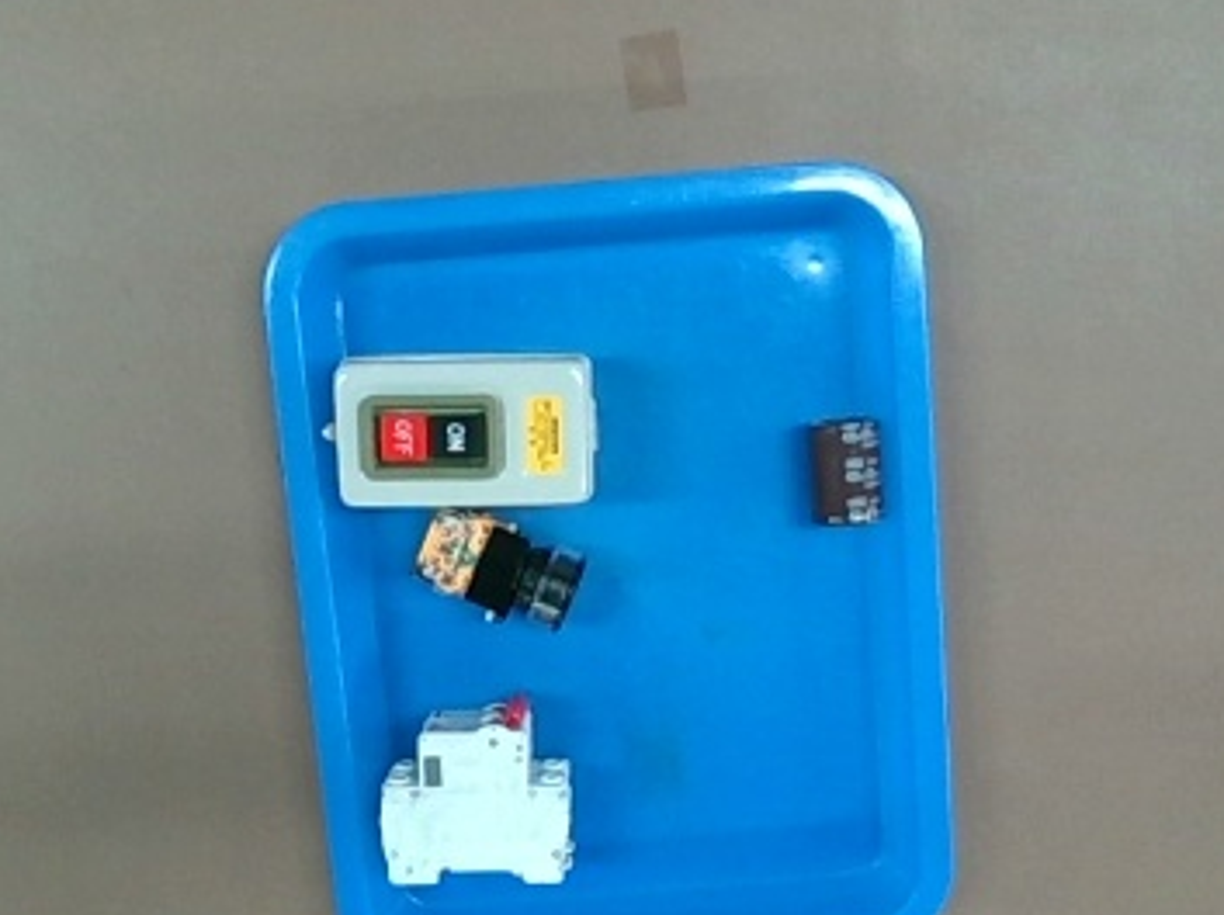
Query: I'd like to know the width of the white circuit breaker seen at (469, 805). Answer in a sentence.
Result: The span of the white circuit breaker seen at (469, 805) from edge to edge is 8 centimetres.
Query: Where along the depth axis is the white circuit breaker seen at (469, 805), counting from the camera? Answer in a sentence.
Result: Relative to the camera, the white circuit breaker seen at (469, 805) sits at a depth of 56 centimetres.
